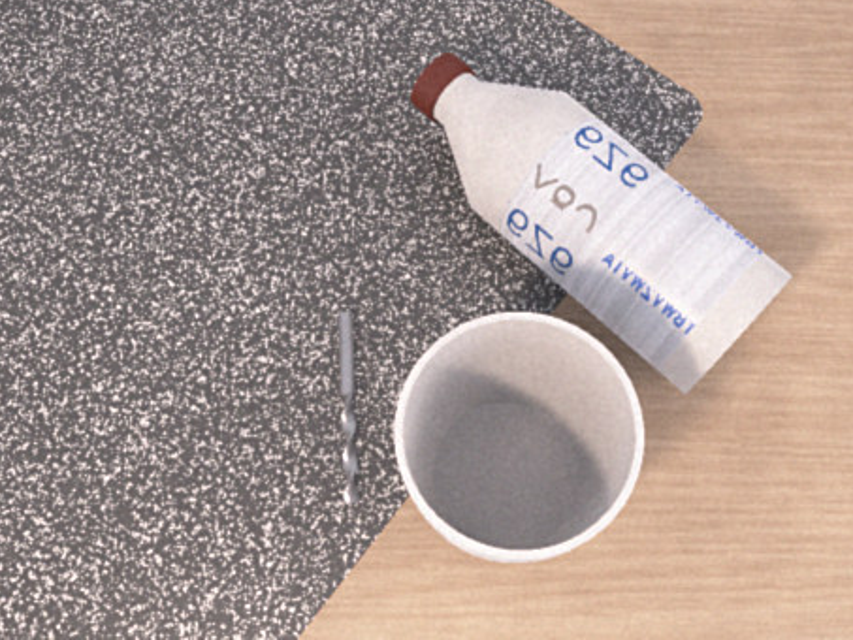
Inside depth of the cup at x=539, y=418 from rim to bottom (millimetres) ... 95
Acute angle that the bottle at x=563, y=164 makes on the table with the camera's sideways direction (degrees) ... 44
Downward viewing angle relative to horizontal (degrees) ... 72
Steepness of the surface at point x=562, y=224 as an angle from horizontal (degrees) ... 44
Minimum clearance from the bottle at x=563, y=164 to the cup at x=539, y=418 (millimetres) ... 35
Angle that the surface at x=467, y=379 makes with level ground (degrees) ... 84
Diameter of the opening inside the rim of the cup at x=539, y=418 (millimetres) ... 79
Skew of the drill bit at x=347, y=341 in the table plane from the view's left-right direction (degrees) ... 87
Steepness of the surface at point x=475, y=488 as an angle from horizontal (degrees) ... 0
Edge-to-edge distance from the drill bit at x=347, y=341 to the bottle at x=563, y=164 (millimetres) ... 73
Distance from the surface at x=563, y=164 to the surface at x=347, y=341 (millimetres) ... 125
